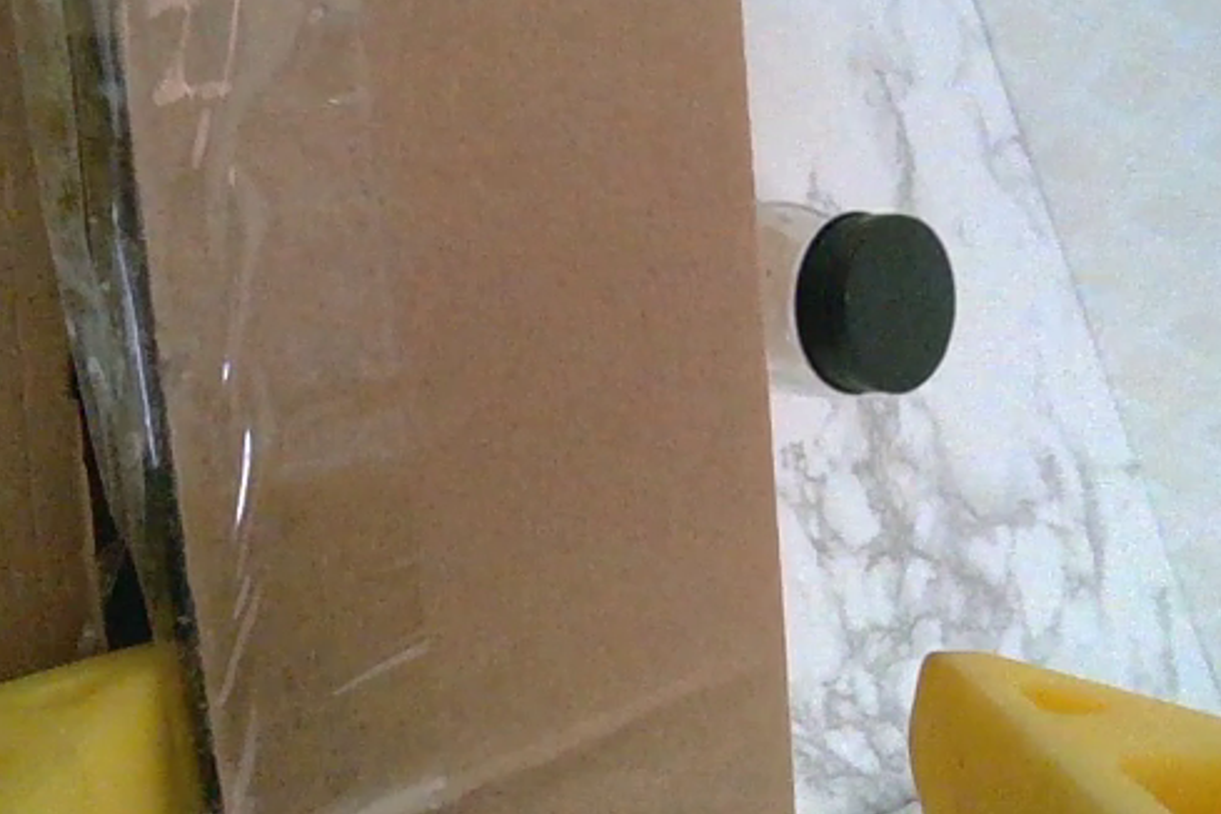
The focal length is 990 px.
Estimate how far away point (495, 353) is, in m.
0.092
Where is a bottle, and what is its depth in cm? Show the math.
Position in the image: (860, 285)
Endpoints: (856, 213), (856, 393)
Apparent span = 393 - 213 = 180 px
Real span ~ 4.1 cm
Depth = focal length * real span / apparent span = 990 * 4.1 / 180 = 22.5 cm
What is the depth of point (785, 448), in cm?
36.0
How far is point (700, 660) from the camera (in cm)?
10.6
